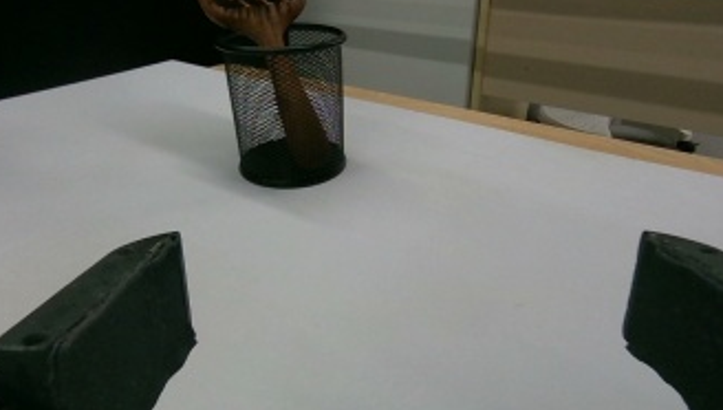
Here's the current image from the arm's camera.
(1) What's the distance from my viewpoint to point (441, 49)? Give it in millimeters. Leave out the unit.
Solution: 1537
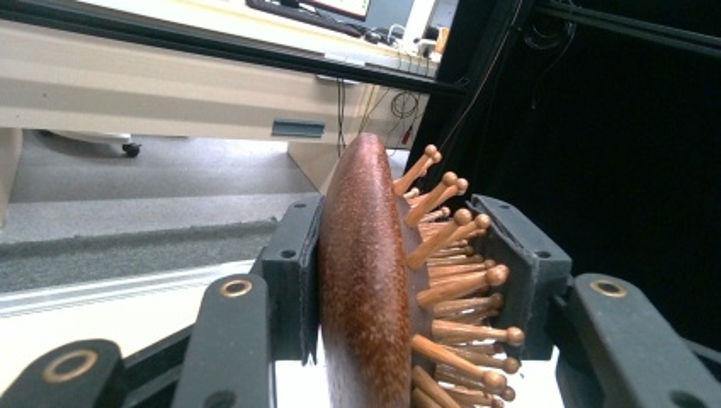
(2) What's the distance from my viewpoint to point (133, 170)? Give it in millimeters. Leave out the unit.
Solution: 1514
